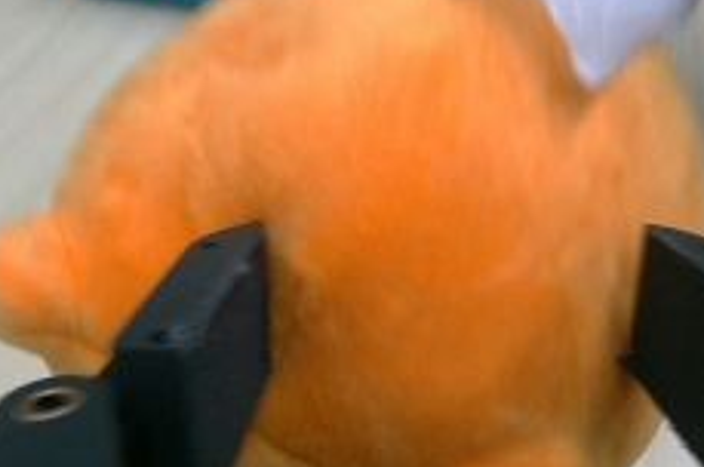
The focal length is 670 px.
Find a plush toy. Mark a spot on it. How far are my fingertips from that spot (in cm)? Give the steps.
Where the fingertips would meet: pixel (450, 272), depth ≈ 11.4 cm
Plush toy: pixel (364, 112), depth ≈ 10.2 cm
Ahead = object depth - fingertip depth = 10.2 - 11.4 = -1.2 cm
Right of the fingertips ≈ -1.4 cm
Down from the fingertips ≈ -2.5 cm
Straight-line distance = √(ahead² + right² + down²) = √((-1.2)² + (-1.4)² + (-2.5)²) = 3.1 cm
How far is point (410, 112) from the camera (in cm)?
10.2
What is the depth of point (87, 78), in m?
0.283
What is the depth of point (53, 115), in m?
0.265
